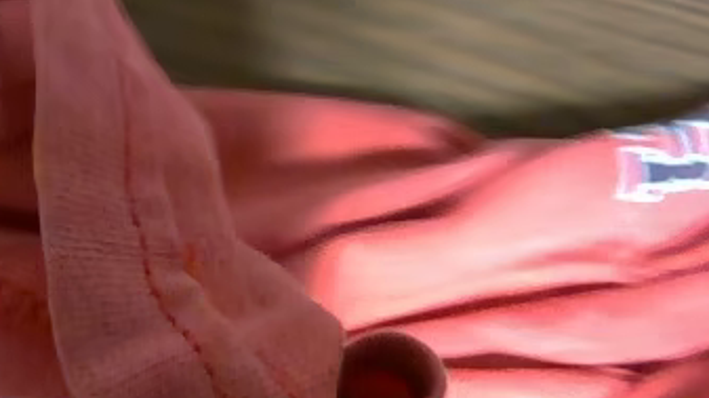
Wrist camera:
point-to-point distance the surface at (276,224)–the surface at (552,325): 10.1 cm.
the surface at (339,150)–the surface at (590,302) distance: 10.1 cm.
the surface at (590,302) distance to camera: 24.0 cm.
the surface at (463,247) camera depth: 22.0 cm.
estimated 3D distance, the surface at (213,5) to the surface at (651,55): 16.3 cm.
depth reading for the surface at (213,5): 21.1 cm.
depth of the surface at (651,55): 26.8 cm.
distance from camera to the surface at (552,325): 23.5 cm.
